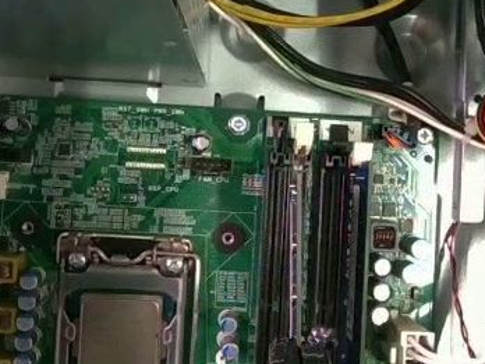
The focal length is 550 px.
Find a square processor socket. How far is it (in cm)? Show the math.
Pixel: (123, 322)
Opposite edges: (78, 338), (160, 338)
Size in pixels = 160 - 78 = 82 px
Physical size ≈ 3.0 cm
Distance from the camera = focal length * physical size / size in pixels = 550 * 3.0 / 82 = 20.1 cm
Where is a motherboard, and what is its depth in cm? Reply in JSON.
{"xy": [49, 269], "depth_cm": 20.6}
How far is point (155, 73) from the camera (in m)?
0.193
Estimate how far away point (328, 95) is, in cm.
22.3
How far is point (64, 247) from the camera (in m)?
0.205
